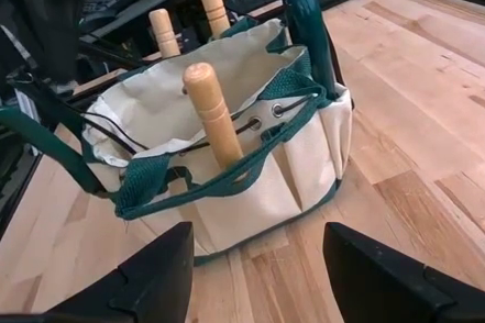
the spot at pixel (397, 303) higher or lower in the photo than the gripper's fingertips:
lower
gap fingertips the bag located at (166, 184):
14.0 centimeters
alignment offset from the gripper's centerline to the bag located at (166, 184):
5.4 centimeters left; 3.4 centimeters down
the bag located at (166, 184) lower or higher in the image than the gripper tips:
higher
